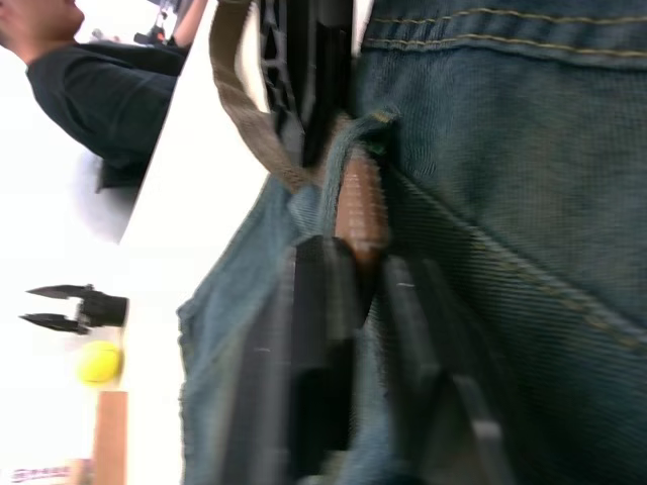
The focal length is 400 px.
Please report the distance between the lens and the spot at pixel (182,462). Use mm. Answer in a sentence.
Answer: The spot at pixel (182,462) appears at a camera distance of 309 mm.
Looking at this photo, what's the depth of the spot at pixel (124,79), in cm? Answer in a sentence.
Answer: The spot at pixel (124,79) appears at a camera distance of 84.3 cm.
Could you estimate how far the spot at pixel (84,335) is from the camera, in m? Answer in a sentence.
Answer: The spot at pixel (84,335) is at a depth of 0.683 m.
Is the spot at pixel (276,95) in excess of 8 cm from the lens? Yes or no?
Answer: Yes.
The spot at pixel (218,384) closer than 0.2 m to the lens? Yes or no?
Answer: No.
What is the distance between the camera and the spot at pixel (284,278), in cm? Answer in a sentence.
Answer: In this image, the depth of the spot at pixel (284,278) is roughly 7.6 cm.
